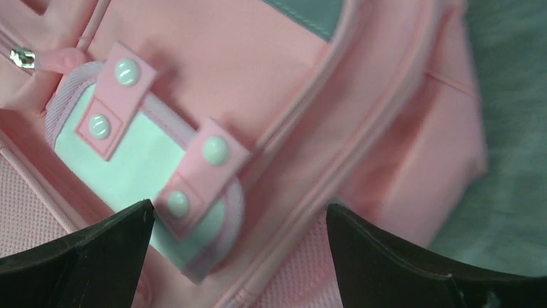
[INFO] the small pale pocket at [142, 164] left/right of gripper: Left.
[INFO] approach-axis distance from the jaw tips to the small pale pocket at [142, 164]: 18 millimeters.
